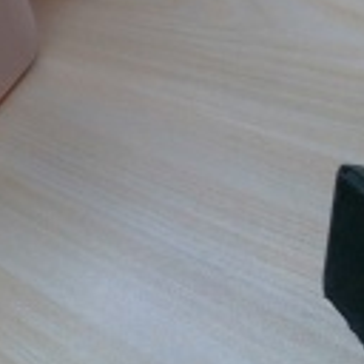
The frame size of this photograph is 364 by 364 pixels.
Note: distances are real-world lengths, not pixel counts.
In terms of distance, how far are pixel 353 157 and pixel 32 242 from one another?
0.332 ft

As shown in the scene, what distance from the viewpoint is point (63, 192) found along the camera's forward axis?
0.203 metres

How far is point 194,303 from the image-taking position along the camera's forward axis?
17.7 cm

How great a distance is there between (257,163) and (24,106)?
0.293 feet

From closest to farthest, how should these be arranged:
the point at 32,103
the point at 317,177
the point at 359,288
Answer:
the point at 359,288 < the point at 317,177 < the point at 32,103

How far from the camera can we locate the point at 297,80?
21.4cm

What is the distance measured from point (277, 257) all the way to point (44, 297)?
0.069m

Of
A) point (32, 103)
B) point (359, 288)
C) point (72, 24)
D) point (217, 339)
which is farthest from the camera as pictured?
point (72, 24)

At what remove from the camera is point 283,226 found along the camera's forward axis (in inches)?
7.33

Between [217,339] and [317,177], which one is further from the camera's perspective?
[317,177]

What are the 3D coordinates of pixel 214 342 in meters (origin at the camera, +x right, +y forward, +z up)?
(0.008, 0.170, -0.043)

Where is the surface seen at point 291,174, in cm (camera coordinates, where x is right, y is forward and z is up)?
(3.2, 19.5, 0.2)

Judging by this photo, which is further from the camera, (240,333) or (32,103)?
(32,103)

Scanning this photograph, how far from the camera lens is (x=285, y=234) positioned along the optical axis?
0.185 m

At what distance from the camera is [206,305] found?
0.577 feet

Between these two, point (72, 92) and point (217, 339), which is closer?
point (217, 339)

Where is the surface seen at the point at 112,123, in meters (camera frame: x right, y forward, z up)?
(-0.025, 0.216, 0.020)

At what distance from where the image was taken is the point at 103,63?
23.2 centimetres

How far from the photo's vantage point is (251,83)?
21.7cm

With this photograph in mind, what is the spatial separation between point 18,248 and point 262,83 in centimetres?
9.8

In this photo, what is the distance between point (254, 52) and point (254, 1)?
0.026 meters

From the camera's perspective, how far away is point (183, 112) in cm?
21.4

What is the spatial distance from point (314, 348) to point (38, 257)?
84 mm
